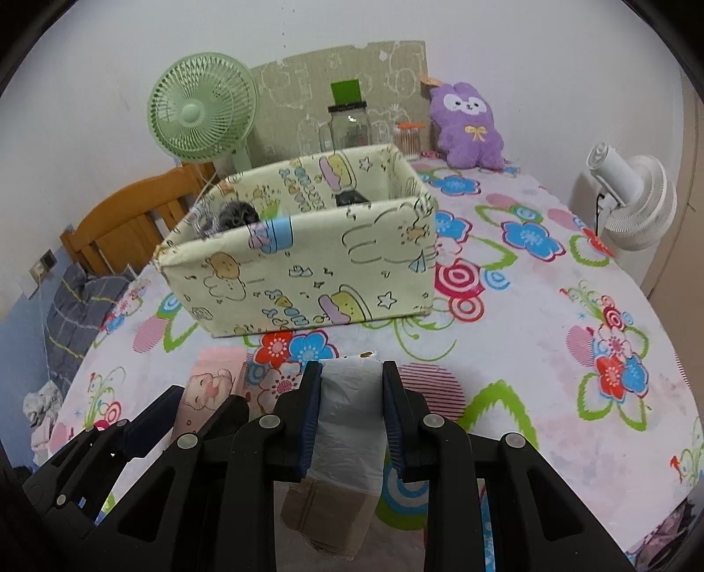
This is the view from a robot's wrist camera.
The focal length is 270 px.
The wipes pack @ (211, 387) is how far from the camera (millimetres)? 131 millimetres
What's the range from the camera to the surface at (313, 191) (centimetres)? 27.0 centimetres
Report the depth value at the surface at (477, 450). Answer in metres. 0.066 metres
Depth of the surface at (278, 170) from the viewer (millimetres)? 253 millimetres
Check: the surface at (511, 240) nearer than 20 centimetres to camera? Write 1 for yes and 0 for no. 0
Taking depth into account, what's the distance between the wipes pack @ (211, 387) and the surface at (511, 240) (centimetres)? 30.3 centimetres
